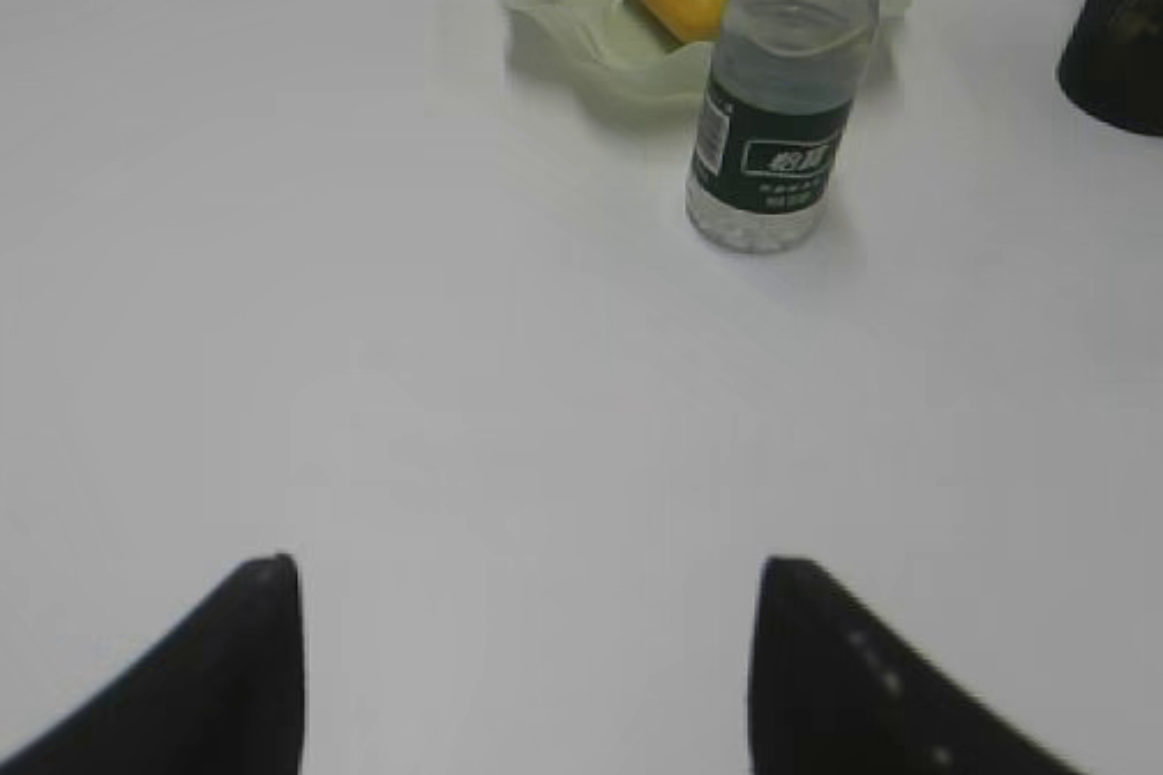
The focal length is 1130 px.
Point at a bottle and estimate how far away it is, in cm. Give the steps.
Position in the image: (799, 31)
Edge pixels: (724, 11), (867, 56)
Size in the image = sqrt((867 - 724)^2 + (56 - 11)^2) = 150 px
Actual size: about 5.5 cm
Distance from the camera = focal length * actual size / size in the image = 1130 * 5.5 / 150 = 41.4 cm
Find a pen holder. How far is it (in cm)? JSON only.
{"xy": [1148, 63], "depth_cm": 52.4}
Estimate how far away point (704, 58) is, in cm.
50.6
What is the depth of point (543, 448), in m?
0.41
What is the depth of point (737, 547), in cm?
38.8
